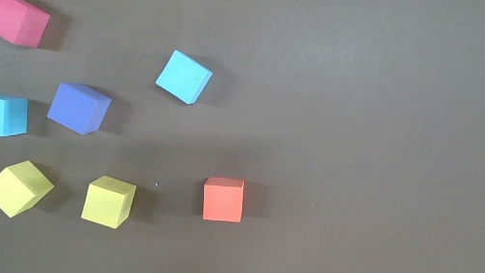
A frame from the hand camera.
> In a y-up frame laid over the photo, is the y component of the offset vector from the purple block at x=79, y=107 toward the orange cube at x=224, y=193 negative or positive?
negative
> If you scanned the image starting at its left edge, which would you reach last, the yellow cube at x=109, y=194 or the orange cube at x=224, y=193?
the orange cube
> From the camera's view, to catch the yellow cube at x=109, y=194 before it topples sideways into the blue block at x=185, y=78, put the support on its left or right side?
right
